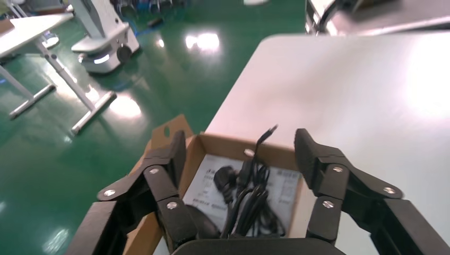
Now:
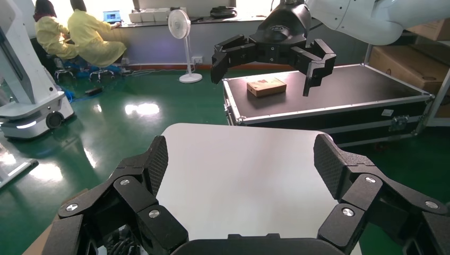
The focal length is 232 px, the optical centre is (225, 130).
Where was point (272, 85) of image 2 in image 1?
out of view
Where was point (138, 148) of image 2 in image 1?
[206, 80]
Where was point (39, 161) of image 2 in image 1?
[117, 94]
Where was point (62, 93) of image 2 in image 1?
[127, 25]
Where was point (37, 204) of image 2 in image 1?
[121, 133]
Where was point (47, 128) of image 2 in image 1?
[119, 62]
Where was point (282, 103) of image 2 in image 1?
[397, 12]
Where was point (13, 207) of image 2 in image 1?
[103, 135]
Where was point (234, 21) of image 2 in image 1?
out of view
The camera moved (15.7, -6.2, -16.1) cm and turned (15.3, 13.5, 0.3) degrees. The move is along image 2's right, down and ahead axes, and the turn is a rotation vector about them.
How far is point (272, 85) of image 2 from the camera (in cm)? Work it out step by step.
In image 1: out of view, so can't triangulate
Depth by eye ≈ 172.2 cm
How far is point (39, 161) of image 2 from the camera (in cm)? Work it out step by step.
In image 1: (117, 94)
Lens distortion: small
Corrected for the turn = (117, 94) rotated by (-15.3, -13.5, -0.3) degrees = (41, 157)
Shift in y = 157 - 161 = -4 px, too small to triangulate
Depth by eye ≈ 187.7 cm
